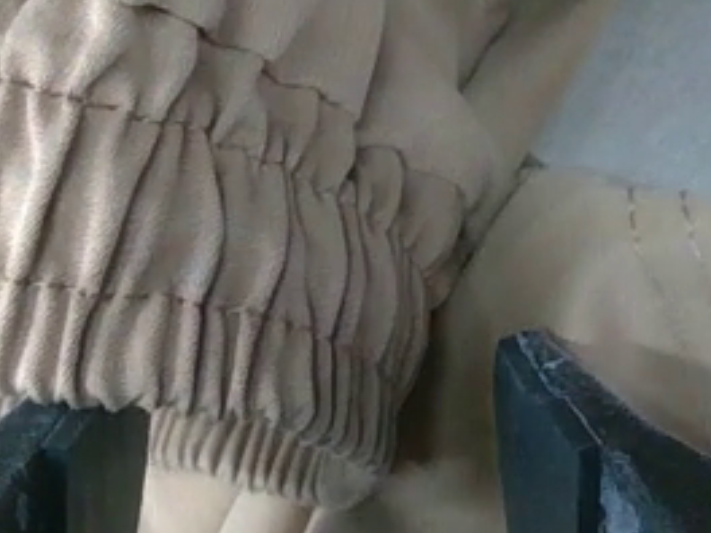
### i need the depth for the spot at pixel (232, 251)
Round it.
It's roughly 0.11 m from the lens.

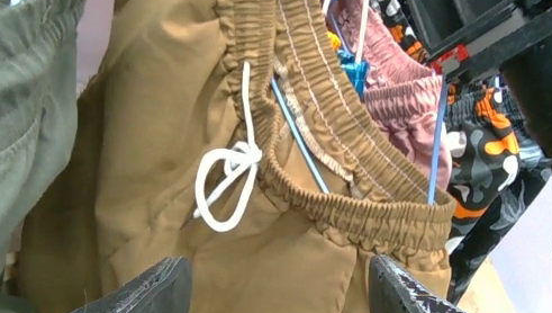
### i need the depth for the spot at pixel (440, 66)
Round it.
It's roughly 0.25 m from the lens.

